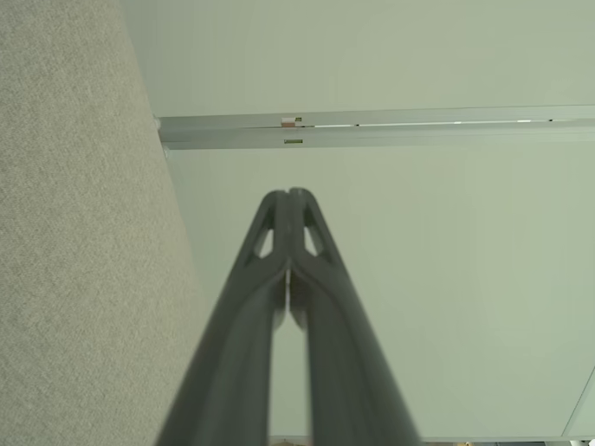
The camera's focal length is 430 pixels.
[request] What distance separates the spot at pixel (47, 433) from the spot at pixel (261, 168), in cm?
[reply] approx. 58.9 centimetres
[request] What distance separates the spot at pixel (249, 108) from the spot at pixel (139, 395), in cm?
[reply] approx. 49.8 centimetres
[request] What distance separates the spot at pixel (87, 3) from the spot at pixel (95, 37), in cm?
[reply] approx. 2.2 centimetres
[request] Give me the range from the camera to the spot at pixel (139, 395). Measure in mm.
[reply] approx. 352 millimetres
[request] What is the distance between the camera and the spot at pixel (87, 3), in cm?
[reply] approx. 25.5 centimetres
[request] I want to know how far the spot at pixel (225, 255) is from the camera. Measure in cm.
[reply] approx. 90.8 centimetres
